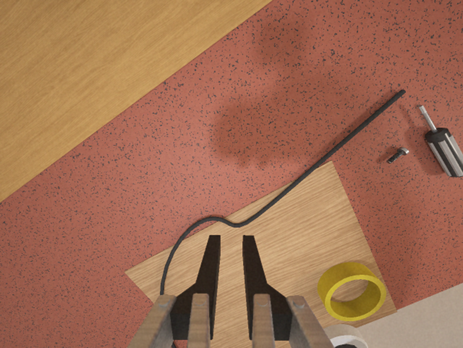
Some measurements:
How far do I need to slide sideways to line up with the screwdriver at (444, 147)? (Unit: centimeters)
right: 25.5
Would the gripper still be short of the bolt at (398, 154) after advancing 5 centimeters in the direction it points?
yes
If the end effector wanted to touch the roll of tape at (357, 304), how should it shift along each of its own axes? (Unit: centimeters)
right: 20.8, down: 20.5, forward: 11.1
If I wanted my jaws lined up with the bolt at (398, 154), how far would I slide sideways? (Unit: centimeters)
right: 21.2
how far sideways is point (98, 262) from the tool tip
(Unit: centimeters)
left: 20.9
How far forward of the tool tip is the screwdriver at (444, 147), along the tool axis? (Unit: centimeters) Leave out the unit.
10.5
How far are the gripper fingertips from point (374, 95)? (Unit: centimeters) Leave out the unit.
24.0
